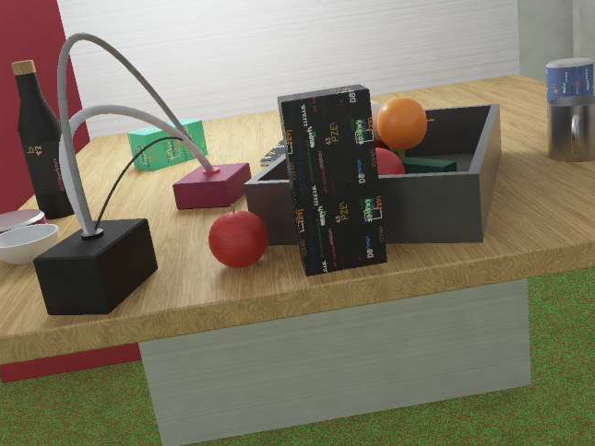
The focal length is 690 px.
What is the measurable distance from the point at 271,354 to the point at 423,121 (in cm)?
117.1

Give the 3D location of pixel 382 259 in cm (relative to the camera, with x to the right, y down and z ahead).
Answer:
(8.6, 3.7, 70.0)

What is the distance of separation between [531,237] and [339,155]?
0.736 ft

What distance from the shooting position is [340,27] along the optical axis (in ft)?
5.556

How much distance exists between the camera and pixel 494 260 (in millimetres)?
680

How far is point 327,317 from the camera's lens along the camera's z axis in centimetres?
193.1

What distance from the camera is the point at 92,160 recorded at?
1.436 meters

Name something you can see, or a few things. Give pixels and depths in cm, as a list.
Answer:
- bottle (41,143): 100.4 cm
- block (427,165): 95.3 cm
- box (166,148): 127.1 cm

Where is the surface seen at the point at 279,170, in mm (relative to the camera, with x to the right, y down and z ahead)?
(-22, -66, 858)

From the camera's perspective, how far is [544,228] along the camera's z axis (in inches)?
28.70

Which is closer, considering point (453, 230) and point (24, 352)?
point (24, 352)

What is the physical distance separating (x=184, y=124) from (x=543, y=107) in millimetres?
689

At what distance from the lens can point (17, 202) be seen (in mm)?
2331

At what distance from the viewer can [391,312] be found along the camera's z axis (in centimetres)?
194.4

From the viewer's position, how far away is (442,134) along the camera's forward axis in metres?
1.061

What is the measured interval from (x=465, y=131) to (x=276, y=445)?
122.9 cm

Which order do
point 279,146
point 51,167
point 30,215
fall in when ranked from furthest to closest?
point 279,146, point 51,167, point 30,215
